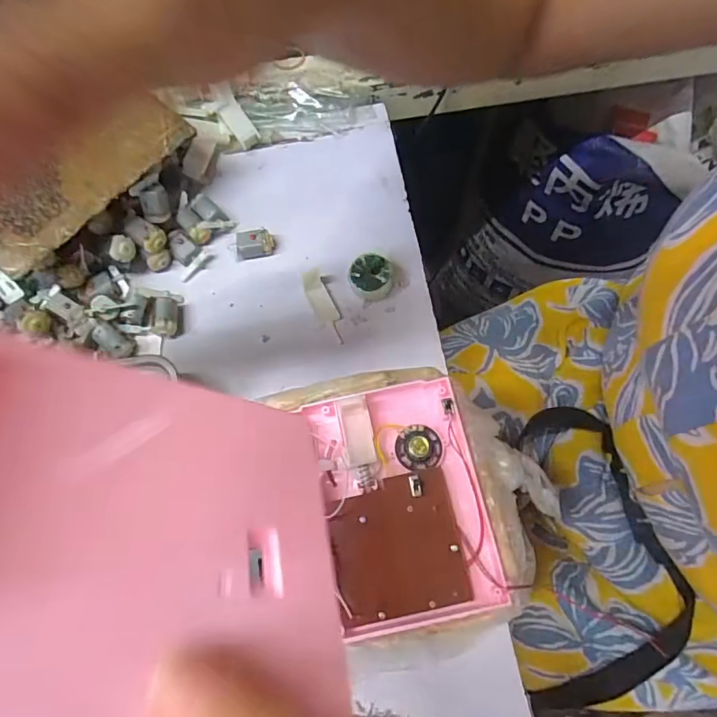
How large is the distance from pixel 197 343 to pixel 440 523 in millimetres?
217

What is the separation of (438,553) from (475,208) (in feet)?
2.391

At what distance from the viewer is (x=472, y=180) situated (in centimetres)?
81.1

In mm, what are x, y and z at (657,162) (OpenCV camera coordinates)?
(348, -229, 541)

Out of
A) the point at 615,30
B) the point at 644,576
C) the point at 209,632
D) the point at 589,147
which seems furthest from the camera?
the point at 589,147

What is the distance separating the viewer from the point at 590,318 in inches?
15.55

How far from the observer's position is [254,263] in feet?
1.221

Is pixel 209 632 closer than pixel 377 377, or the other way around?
pixel 209 632

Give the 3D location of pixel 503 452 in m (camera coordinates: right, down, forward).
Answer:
(0.091, 0.059, 0.291)

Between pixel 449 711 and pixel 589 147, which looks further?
pixel 589 147

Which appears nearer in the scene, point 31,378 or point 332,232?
point 31,378

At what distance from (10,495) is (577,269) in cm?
81.3

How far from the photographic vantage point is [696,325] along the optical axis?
0.201m

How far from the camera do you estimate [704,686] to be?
0.309m

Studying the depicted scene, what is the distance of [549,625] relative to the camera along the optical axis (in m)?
0.354

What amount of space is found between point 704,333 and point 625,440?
124 mm

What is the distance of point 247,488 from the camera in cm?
14.1

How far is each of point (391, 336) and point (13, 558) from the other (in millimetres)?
277

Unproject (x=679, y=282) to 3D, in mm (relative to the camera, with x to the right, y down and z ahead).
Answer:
(145, -34, 210)

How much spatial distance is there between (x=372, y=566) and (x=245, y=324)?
0.197 meters

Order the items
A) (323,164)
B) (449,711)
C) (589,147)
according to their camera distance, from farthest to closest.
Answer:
(589,147) > (323,164) > (449,711)

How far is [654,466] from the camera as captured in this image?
28.0 centimetres

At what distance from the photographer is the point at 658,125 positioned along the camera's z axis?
553 millimetres
